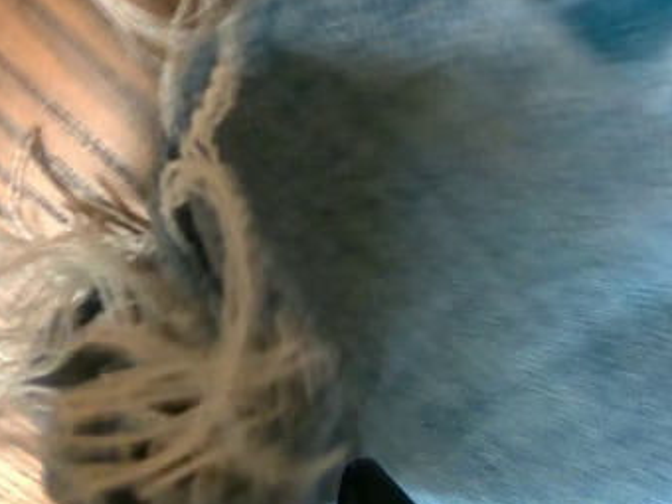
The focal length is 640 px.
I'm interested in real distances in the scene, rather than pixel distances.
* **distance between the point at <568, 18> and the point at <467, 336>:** 4.4 centimetres.
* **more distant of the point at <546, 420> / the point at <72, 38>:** The point at <546, 420>.
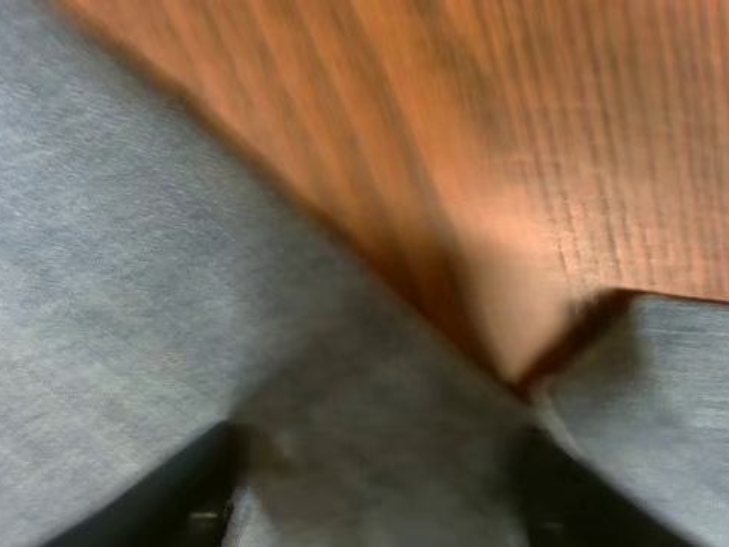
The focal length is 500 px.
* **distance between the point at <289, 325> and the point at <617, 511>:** 5.9 centimetres.
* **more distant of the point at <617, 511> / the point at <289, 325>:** The point at <289, 325>.
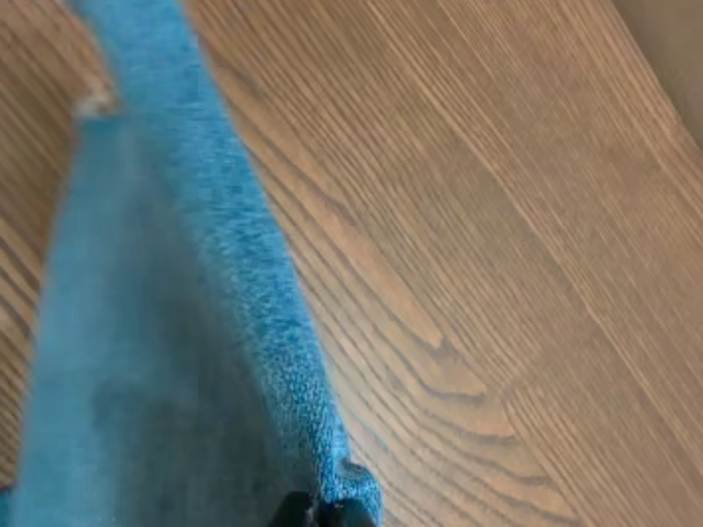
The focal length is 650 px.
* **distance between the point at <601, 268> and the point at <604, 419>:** 8.8 centimetres.
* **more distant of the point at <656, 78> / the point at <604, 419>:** The point at <656, 78>.
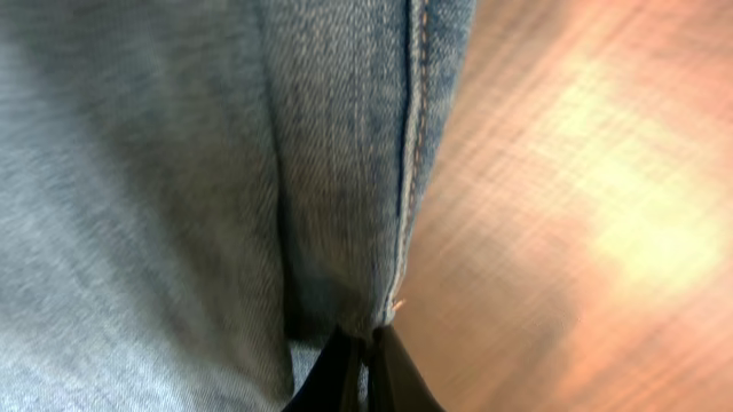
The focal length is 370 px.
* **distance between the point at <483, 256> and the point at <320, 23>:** 6.5 centimetres.
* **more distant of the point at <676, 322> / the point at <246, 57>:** The point at <676, 322>.
